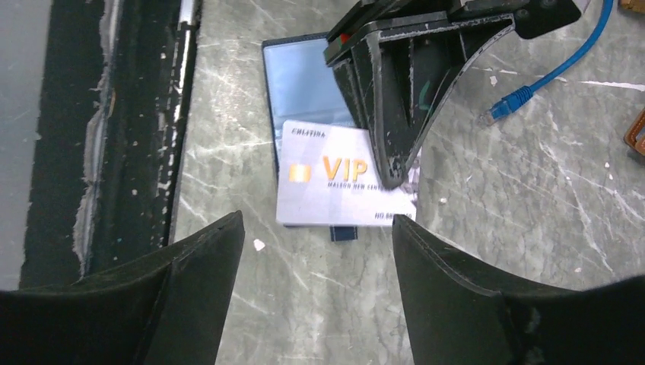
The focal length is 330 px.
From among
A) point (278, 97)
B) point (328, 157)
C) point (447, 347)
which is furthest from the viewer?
point (278, 97)

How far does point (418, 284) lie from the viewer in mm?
104

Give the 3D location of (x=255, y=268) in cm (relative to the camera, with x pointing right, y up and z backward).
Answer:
(-6.2, -7.4, -27.9)

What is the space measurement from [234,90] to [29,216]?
0.665 feet

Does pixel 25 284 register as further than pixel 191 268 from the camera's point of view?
Yes

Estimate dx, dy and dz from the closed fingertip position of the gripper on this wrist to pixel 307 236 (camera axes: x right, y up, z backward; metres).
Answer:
(-0.012, -0.028, -0.130)

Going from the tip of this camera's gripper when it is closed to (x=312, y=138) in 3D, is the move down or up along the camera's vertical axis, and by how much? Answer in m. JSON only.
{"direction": "up", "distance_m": 0.041}

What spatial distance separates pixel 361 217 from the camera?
186 millimetres

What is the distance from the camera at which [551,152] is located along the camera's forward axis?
0.919 feet

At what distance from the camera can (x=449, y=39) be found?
0.188 metres

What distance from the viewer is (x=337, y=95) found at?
266 millimetres

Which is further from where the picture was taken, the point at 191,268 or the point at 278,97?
the point at 278,97

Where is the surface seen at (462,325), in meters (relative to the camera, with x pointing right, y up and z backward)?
(0.029, -0.031, -0.070)

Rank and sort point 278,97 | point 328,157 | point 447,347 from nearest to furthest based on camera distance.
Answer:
1. point 447,347
2. point 328,157
3. point 278,97

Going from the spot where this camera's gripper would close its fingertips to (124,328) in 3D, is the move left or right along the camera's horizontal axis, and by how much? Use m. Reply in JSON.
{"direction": "left", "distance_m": 0.034}

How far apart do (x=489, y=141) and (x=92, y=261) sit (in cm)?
35.3

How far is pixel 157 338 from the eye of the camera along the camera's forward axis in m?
0.075

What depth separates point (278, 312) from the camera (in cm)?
27.9

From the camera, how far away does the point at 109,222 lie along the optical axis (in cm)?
27.8

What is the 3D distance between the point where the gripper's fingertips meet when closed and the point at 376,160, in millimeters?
58

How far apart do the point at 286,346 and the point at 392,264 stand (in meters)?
0.114

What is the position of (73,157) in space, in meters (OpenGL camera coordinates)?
(-0.214, 0.019, -0.274)

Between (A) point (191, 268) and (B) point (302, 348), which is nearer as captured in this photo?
(A) point (191, 268)

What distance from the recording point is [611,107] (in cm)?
28.0

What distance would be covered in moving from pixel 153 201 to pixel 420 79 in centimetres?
23.4

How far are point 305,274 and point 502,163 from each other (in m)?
0.193

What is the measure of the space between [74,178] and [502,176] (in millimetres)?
361
